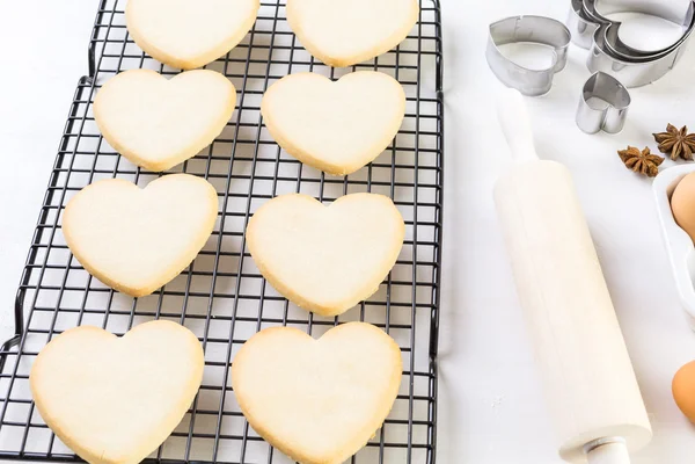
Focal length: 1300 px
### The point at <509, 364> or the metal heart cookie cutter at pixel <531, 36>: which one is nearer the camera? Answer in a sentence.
Out of the point at <509, 364> and the metal heart cookie cutter at pixel <531, 36>, closest to the camera is the point at <509, 364>.

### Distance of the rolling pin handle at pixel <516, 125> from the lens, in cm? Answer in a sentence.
Along the camera's viewing axis, the rolling pin handle at pixel <516, 125> is 88.1 cm out.

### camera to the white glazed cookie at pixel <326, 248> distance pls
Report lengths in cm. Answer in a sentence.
Looking through the camera, the white glazed cookie at pixel <326, 248> is about 83.5 cm away.

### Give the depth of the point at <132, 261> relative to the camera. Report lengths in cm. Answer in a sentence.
The distance from the camera to the point at <132, 261> comes out to 83.5 cm.

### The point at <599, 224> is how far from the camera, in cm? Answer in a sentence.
From the viewpoint of this photo, the point at <599, 224> is 89.7 cm away.

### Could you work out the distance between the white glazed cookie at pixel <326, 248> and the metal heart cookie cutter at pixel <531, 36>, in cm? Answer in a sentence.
The straight-line distance between the white glazed cookie at pixel <326, 248> and the metal heart cookie cutter at pixel <531, 36> is 26.6 cm.

